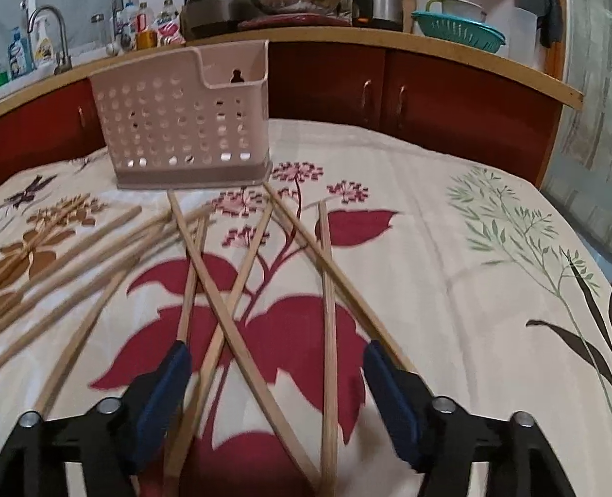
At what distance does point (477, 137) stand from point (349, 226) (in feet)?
1.553

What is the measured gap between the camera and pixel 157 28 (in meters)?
0.909

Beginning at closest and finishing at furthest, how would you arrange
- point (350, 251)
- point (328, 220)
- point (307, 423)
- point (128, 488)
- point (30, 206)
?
point (128, 488) < point (307, 423) < point (350, 251) < point (328, 220) < point (30, 206)

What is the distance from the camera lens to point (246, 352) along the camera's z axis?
0.147m

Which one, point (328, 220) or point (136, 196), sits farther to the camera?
point (136, 196)

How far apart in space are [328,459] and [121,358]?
125mm

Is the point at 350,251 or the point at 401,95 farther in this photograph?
the point at 401,95

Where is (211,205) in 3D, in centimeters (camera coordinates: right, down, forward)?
(-8.7, -4.1, 26.6)

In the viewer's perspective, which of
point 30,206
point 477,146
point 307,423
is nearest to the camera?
point 307,423

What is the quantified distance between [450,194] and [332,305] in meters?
0.219

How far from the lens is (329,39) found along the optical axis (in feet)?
1.845

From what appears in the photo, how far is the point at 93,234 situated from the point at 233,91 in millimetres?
181

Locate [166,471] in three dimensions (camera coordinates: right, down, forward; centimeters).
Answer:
(-5.8, 9.5, 9.1)

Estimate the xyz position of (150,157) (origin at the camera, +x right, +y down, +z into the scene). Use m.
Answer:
(-0.159, -0.098, 0.272)

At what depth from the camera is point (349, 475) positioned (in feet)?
0.336

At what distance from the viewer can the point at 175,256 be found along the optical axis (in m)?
0.211

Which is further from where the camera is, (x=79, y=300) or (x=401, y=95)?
(x=401, y=95)

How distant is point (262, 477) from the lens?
10.0cm

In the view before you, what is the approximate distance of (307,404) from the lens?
13.0cm

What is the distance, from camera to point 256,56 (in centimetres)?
25.6

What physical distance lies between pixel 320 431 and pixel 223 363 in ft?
0.204

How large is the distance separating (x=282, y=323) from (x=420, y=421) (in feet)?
0.356

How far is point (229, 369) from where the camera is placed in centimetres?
14.3
